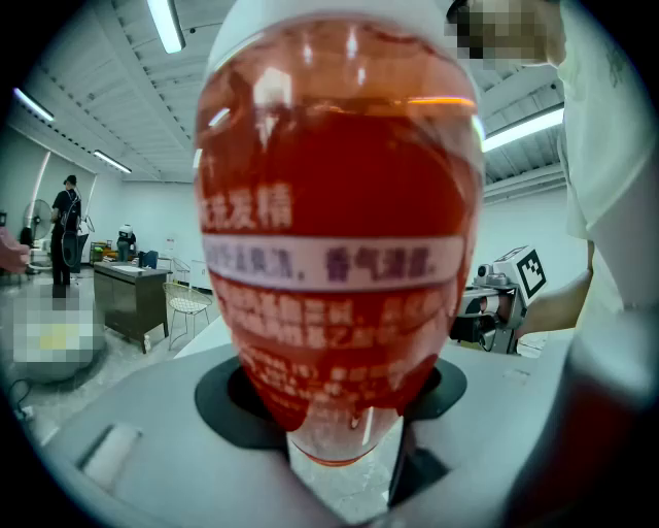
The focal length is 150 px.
Query: If I'm looking through this camera, how far away is the spot at 209,340?
[a] 1140 mm [b] 778 mm
Result: b
Query: If I'm looking through this camera, how far away is the spot at 191,311?
[a] 1820 mm [b] 1127 mm [c] 2942 mm
Result: b
Query: If I'm looking through this camera, how far away is the spot at 187,267?
[a] 1394 mm [b] 2865 mm [c] 1998 mm [d] 972 mm
Result: b
